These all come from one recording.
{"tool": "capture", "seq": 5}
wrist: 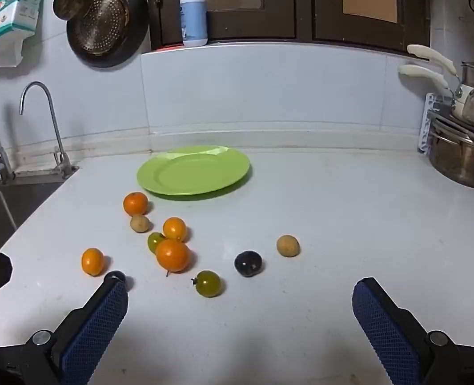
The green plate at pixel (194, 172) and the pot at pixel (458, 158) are 57.5 cm apart.
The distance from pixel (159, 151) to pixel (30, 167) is 44.6 cm.
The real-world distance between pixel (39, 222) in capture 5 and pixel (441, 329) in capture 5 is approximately 61.9 cm.
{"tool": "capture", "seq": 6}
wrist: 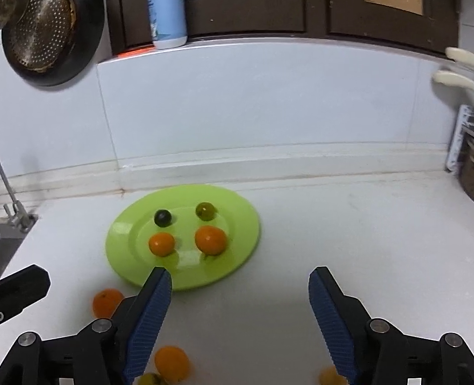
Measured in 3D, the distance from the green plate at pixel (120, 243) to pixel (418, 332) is 39.5 cm.
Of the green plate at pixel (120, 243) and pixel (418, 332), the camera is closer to pixel (418, 332).
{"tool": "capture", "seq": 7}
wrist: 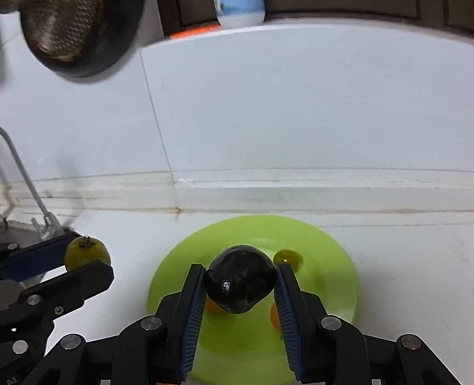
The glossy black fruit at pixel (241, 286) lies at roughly 10.6 cm from the camera.
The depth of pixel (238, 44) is 27.8 cm.
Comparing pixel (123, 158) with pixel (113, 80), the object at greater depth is pixel (123, 158).
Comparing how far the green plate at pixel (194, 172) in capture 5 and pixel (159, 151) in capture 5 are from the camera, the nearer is the green plate at pixel (194, 172) in capture 5.
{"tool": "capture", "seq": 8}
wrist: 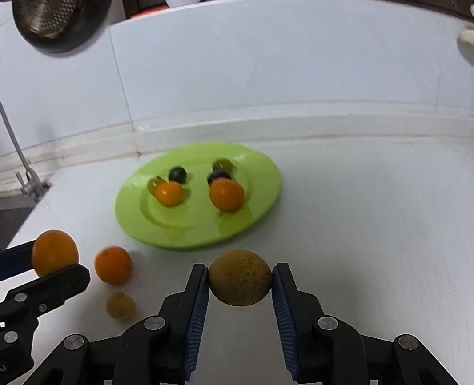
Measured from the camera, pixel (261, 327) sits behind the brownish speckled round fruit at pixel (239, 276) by 10.2 cm.
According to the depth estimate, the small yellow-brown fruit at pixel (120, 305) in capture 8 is 21.3 cm from the camera.
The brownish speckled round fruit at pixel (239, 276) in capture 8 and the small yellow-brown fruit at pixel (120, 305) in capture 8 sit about 16.5 cm from each other.
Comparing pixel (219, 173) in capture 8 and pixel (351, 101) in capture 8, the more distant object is pixel (351, 101) in capture 8.
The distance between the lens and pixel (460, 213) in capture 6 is 38.1 cm.
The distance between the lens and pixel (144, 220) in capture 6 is 40.8 cm.
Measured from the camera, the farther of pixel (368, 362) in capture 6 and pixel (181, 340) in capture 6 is pixel (181, 340) in capture 6.
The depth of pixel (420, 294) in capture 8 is 20.2 cm.
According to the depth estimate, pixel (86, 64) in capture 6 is 37.2 cm from the camera.
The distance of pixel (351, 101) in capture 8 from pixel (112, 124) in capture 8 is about 43.9 cm.
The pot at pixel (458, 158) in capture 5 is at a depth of 45.1 cm.
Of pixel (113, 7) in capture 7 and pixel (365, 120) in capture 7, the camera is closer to pixel (113, 7) in capture 7.
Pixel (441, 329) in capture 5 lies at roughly 20.2 cm from the camera.
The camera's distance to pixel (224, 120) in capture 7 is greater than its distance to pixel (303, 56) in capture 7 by 6.6 cm.
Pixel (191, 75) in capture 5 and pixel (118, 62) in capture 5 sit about 18.4 cm from each other.
